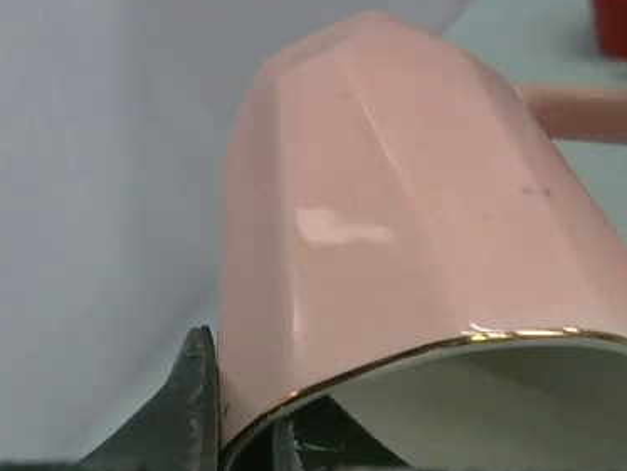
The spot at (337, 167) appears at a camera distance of 11.8 cm.
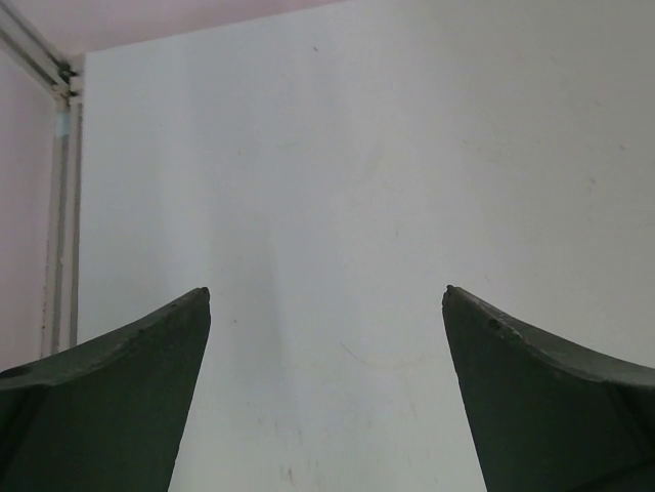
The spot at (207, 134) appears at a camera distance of 40.6 cm.
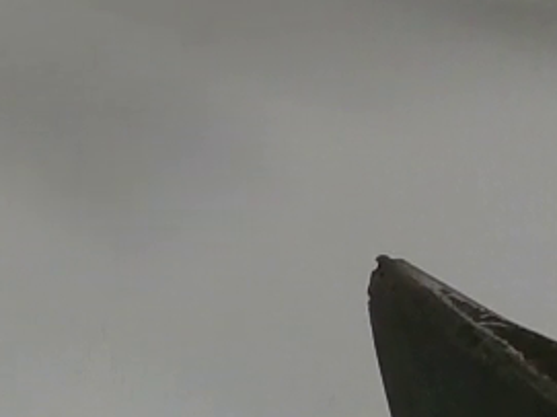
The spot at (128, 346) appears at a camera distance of 53.4 cm.
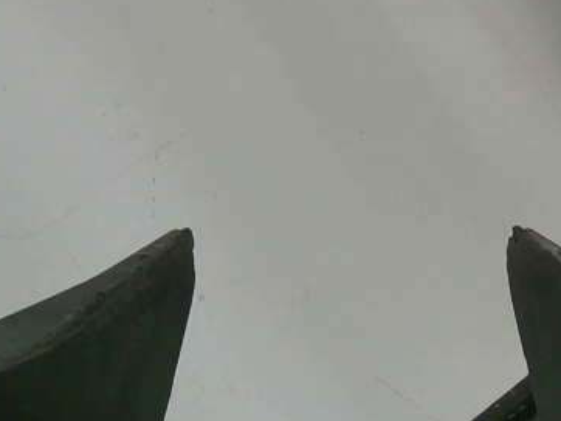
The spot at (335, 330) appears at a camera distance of 46.8 cm.
